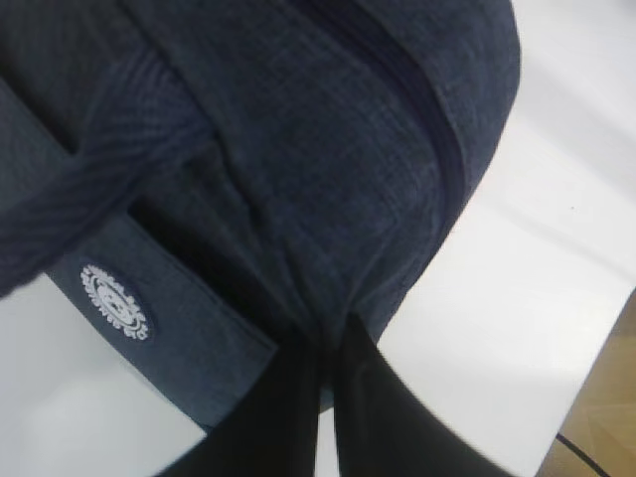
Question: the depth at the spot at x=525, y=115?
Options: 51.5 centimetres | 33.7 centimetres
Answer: 33.7 centimetres

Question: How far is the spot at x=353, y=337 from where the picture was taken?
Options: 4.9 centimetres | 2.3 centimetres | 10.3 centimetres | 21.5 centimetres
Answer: 10.3 centimetres

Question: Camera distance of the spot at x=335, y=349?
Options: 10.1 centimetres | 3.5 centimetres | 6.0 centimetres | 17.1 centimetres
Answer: 10.1 centimetres

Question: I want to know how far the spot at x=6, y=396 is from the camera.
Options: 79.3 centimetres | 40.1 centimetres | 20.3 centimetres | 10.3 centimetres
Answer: 20.3 centimetres

